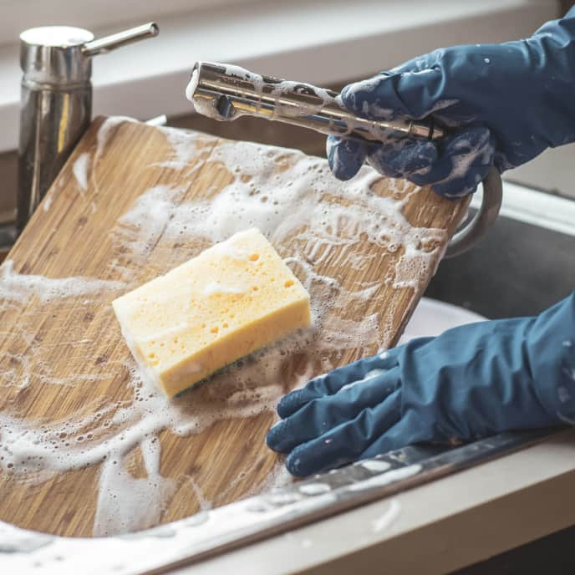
> What's the spatial distance between the faucet lever handle at 119,39 and the yellow sponge at 212,311? I need it in inches. Format: JSON
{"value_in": 8.4}
> What's the camera depth reading for the spot at 438,238? I need it in inches. Format: JSON
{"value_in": 32.8}
> I want to know how far the spot at 405,219 is from the spot at 48,144. I need it in inches. Format: JSON
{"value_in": 10.4}
